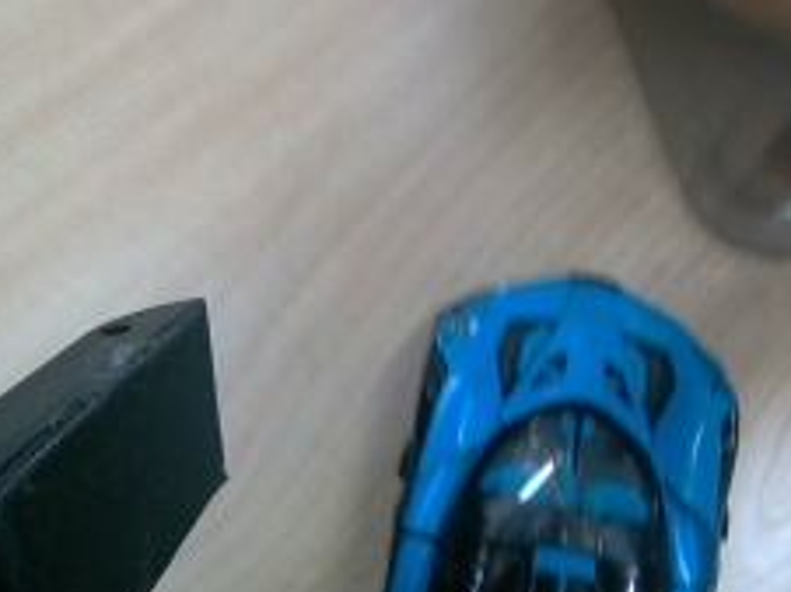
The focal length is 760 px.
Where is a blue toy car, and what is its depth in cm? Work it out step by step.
Position in the image: (558, 520)
Edge pixels: (407, 491), (718, 540)
Apparent span = √((718 - 407)² + (540 - 491)²) = 315 px
True span ≈ 6.2 cm
Depth = focal length × true span / apparent span = 760 × 6.2 / 315 = 15.0 cm
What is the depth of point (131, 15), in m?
0.20
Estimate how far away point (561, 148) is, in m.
0.20
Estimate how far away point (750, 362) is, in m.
0.19
